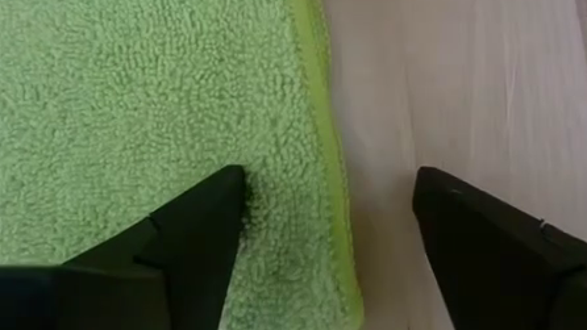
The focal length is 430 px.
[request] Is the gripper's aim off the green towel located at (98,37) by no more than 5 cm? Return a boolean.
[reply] false
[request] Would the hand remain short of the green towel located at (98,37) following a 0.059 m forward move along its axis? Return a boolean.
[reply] false
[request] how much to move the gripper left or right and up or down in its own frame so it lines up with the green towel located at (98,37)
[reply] 6.6 cm left, 3.5 cm up
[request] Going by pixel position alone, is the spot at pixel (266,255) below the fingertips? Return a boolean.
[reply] true
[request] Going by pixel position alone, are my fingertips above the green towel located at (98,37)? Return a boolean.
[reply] false
